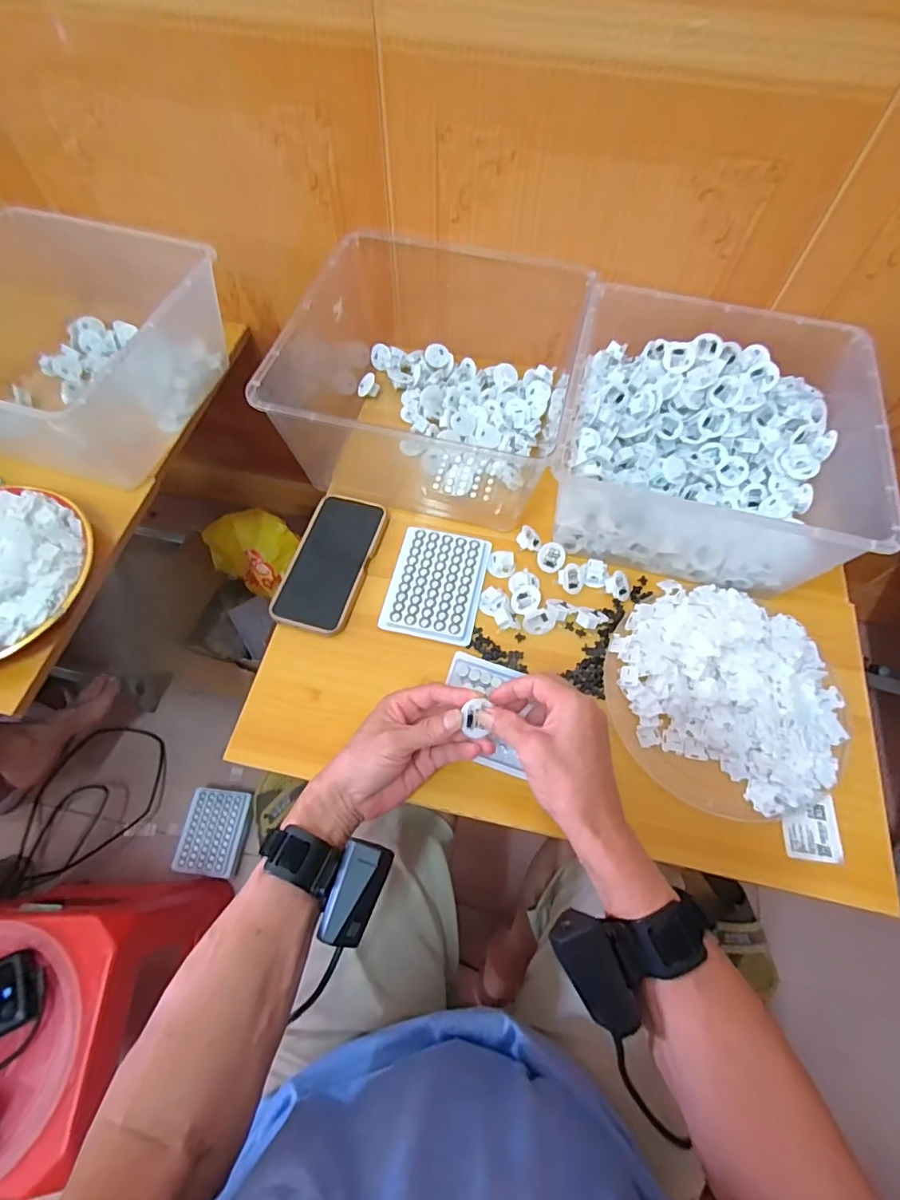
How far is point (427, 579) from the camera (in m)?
0.564
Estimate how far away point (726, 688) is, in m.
0.481
